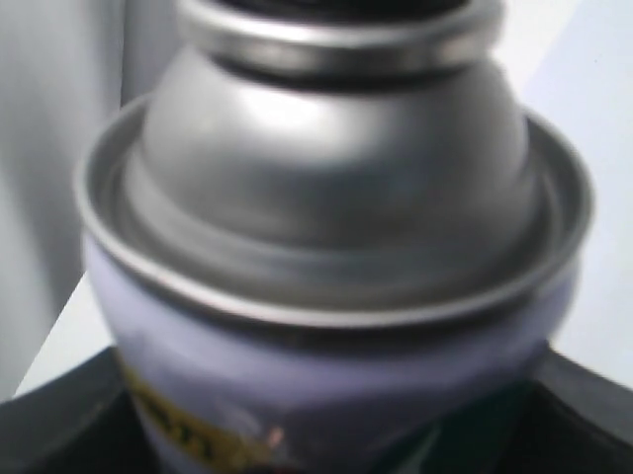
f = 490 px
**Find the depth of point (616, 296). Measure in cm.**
around 20.3 cm

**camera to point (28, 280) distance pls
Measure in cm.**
around 73.6 cm

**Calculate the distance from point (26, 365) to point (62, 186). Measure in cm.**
around 32.9 cm

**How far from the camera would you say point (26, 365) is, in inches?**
around 31.7 in

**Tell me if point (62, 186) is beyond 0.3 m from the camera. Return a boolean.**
true

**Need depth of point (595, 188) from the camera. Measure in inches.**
around 8.6 in

